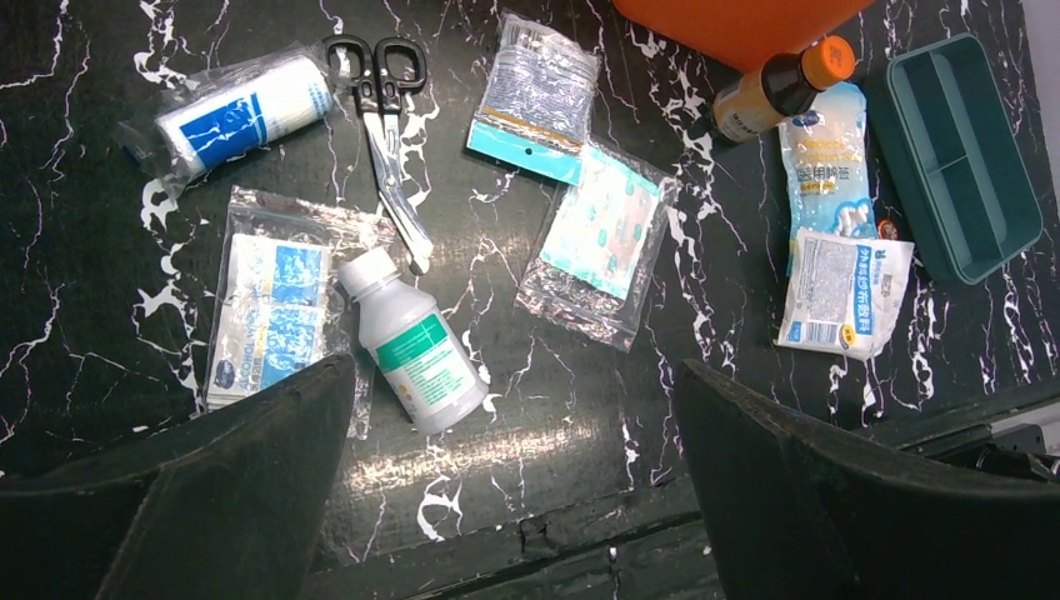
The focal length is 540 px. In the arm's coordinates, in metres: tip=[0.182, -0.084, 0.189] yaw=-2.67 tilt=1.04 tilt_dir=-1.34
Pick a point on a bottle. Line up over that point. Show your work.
Bottle: pixel (406, 336)
Going straight down, the gripper lands at: (411, 367)
Gap right in the picture ~ -0.003 m
Gap up in the picture ~ 0.016 m
Picture right, in the arm's axes = (cos(yaw), sin(yaw)) = (cos(-2.67), sin(-2.67)) = (-0.891, -0.454)
Picture up, in the arm's axes = (-sin(yaw), cos(yaw)) = (0.454, -0.891)
Move = gap right * picture right + gap up * picture up = -0.003 * (-0.891, -0.454) + 0.016 * (0.454, -0.891) = (0.010, -0.013) m
Goal = tip + move = (0.182, -0.084) + (0.010, -0.013) = (0.192, -0.097) m
Length of the move = sqrt(0.010**2 + (-0.013)**2) = 0.016 m
Lined up before moving (within 0.02 m)? 0.016 < 0.02, so yes
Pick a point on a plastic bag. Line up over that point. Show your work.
Plastic bag: pixel (586, 278)
Going straight down, the gripper lands at: (411, 367)
Gap right in the picture ~ 0.123 m
Gap up in the picture ~ 0.061 m
Picture right, in the arm's axes = (cos(yaw), sin(yaw)) = (cos(-2.67), sin(-2.67)) = (-0.891, -0.454)
Picture up, in the arm's axes = (-sin(yaw), cos(yaw)) = (0.454, -0.891)
Move = gap right * picture right + gap up * picture up = 0.123 * (-0.891, -0.454) + 0.061 * (0.454, -0.891) = (-0.082, -0.110) m
Goal = tip + move = (0.182, -0.084) + (-0.082, -0.110) = (0.100, -0.194) m
Length of the move = sqrt((-0.082)**2 + (-0.110)**2) = 0.137 m
Lined up before moving (within 0.02 m)? 0.137 >= 0.02, so no
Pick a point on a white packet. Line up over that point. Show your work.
White packet: pixel (848, 271)
Going straight down, the gripper lands at: (411, 367)
Gap right in the picture ~ 0.337 m
Gap up in the picture ~ 0.076 m
Picture right, in the arm's axes = (cos(yaw), sin(yaw)) = (cos(-2.67), sin(-2.67)) = (-0.891, -0.454)
Picture up, in the arm's axes = (-sin(yaw), cos(yaw)) = (0.454, -0.891)
Move = gap right * picture right + gap up * picture up = 0.337 * (-0.891, -0.454) + 0.076 * (0.454, -0.891) = (-0.266, -0.221) m
Goal = tip + move = (0.182, -0.084) + (-0.266, -0.221) = (-0.084, -0.305) m
Length of the move = sqrt((-0.266)**2 + (-0.221)**2) = 0.346 m
Lined up before moving (within 0.02 m)? 0.346 >= 0.02, so no
